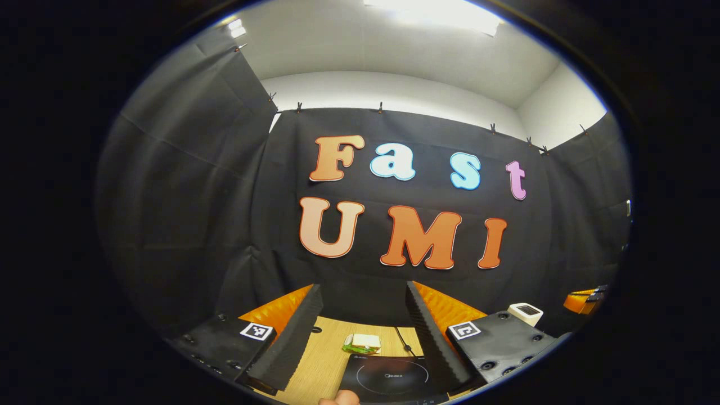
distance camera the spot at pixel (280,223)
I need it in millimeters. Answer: Maybe 927 mm.
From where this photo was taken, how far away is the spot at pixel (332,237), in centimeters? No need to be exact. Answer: The spot at pixel (332,237) sits about 87 cm away.
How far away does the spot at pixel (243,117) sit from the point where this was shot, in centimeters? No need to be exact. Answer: Roughly 68 cm.
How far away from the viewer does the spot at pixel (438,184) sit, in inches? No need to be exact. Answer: 34 in, roughly.
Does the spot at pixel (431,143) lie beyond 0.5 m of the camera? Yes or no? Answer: Yes
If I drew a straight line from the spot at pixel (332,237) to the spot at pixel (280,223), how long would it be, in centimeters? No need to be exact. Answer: Estimated: 32 cm.
